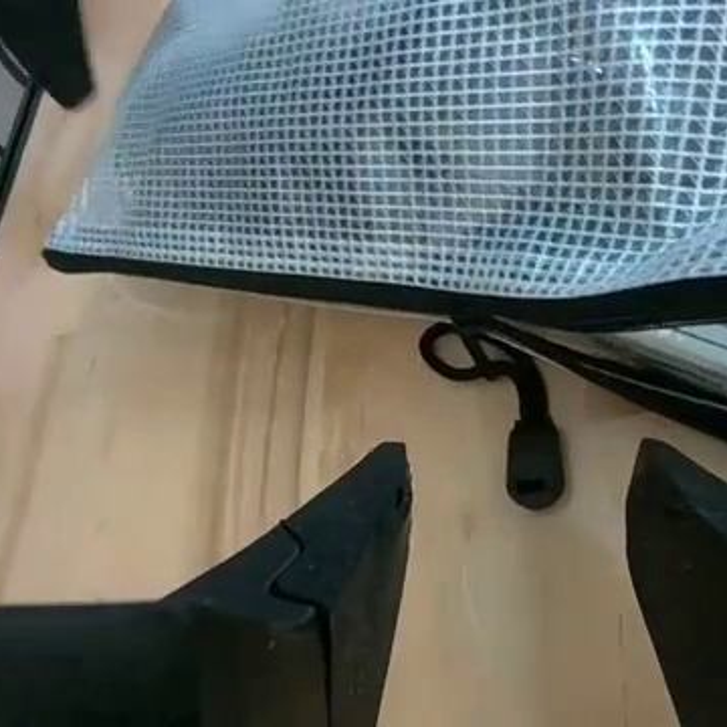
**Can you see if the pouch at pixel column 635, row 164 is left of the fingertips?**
no

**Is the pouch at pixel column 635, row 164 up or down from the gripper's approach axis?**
up

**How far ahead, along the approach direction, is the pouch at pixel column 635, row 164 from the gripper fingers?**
~0.026 meters

